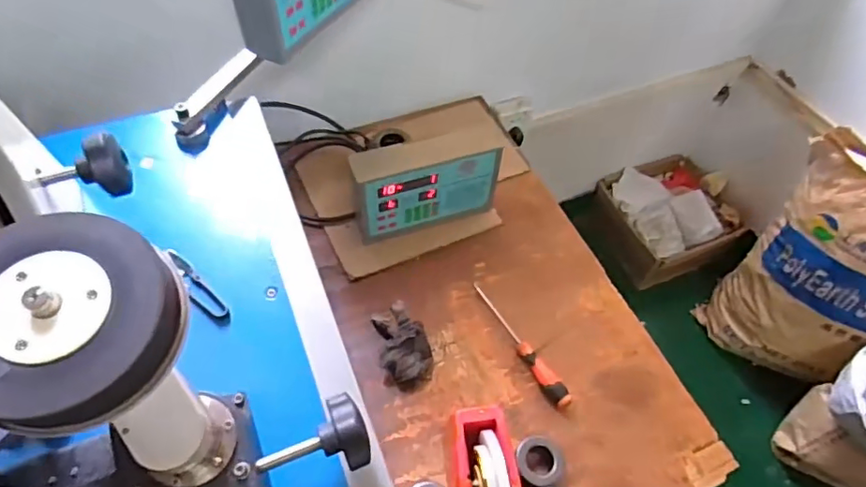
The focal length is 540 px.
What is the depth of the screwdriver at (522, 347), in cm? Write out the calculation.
Edge pixels: (473, 284), (566, 405)
Real size across the line of sight ≈ 22.4 cm
Size in pixels = √((566 - 473)² + (405 - 284)²) = 153 px
Depth = focal length · real size / size in pixels = 540 · 22.4 / 153 = 79.1 cm
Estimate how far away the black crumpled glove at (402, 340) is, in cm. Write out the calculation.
Edge pixels: (390, 306), (419, 384)
Real size across the line of sight ≈ 11.8 cm
Size in pixels = √((419 - 390)² + (384 - 306)²) = 83 px
Depth = focal length · real size / size in pixels = 540 · 11.8 / 83 = 76.8 cm
